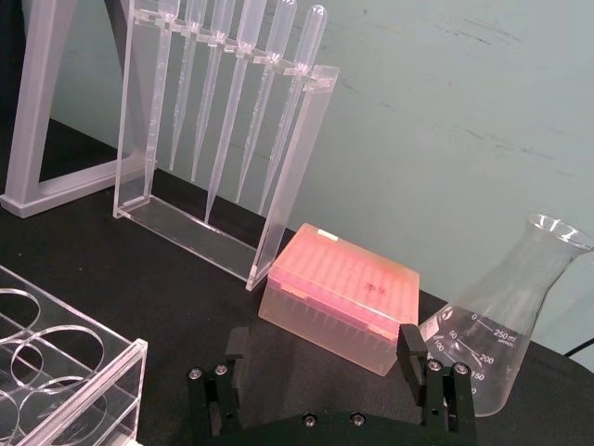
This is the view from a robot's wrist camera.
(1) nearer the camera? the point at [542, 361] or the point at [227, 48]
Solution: the point at [227, 48]
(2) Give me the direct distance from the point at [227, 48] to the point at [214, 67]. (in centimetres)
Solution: approx. 1.9 centimeters
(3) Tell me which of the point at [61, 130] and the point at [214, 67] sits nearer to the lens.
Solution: the point at [214, 67]
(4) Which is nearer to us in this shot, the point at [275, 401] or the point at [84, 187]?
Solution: the point at [275, 401]
